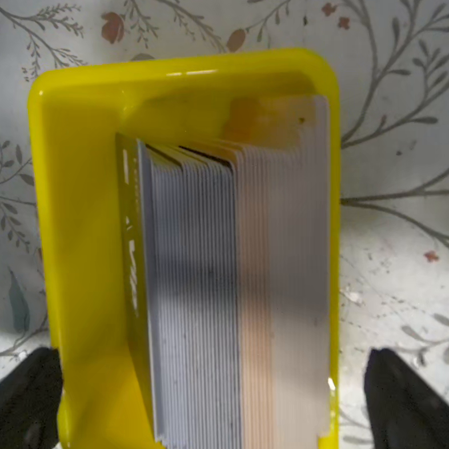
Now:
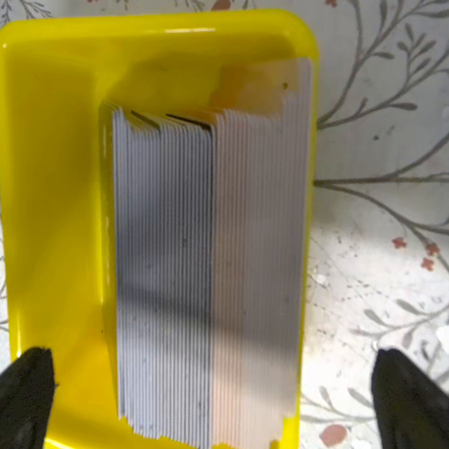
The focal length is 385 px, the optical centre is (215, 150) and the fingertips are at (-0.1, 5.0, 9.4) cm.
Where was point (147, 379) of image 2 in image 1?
[179, 400]
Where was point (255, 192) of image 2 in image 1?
[279, 220]
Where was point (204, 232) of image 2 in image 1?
[229, 262]
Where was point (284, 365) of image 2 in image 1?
[315, 384]
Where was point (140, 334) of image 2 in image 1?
[170, 359]
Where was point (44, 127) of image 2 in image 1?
[77, 167]
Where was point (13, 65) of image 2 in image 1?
[48, 111]
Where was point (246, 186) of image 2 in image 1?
[270, 215]
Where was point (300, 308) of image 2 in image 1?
[331, 328]
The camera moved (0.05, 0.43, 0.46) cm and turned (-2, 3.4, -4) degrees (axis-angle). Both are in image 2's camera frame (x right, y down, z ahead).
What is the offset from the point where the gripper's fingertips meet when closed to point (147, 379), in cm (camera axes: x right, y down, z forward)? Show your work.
Same point in image 1: (179, 400)
Lens distortion: small
With the camera's turn undone = (179, 400) rotated by (2, -3.4, 4) degrees = (140, 380)
Parallax in x = 140 - 147 = -7 px, too small to triangulate
Depth by eye ~ 11.1 cm
Right of the camera ~ -1.9 cm
Down from the camera ~ 6.2 cm
From the fingertips = (right, down, depth) - fingertips = (-1.9, 6.2, 11.1) - (-0.1, 5.0, 9.4) = (-1.8, 1.2, 1.7) cm
Between the fingers? maybe
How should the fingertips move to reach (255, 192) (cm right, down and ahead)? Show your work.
Same point in image 1: (279, 220)
Lens distortion: small, but non-square pixels can throw off triangulation
Depth by eye ~ 9.5 cm
Right of the camera = (x - centre x) * depth / focal length = (255 - 215) * 9.5 / 385 = 1.0 cm
Down from the camera = (y - centre y) * depth / focal length = (192 - 150) * 9.5 / 385 = 1.0 cm
From the fingertips = (right, down, depth) - fingertips = (1.0, 1.0, 9.5) - (-0.1, 5.0, 9.4) = (1.1, -4.0, 0.1) cm
Between the fingers? no
